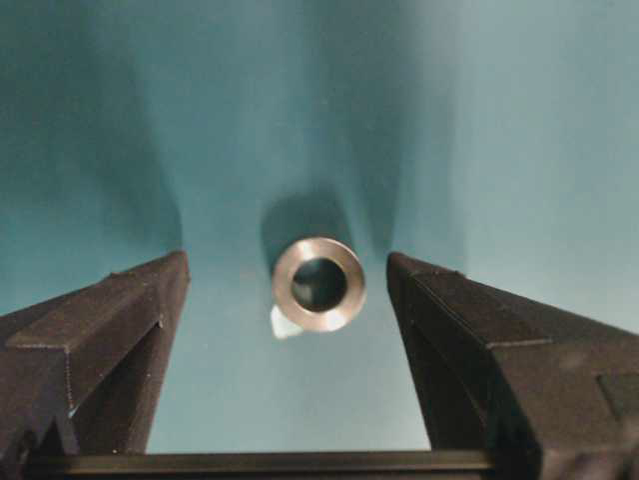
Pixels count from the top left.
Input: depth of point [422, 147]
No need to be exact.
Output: 16 centimetres or so.
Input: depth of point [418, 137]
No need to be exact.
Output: 16 centimetres or so.
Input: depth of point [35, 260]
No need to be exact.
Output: 16 centimetres or so.
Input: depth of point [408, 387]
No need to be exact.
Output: 17 centimetres or so.
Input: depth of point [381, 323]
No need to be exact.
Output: 16 centimetres or so.
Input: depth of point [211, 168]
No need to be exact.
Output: 16 centimetres or so.
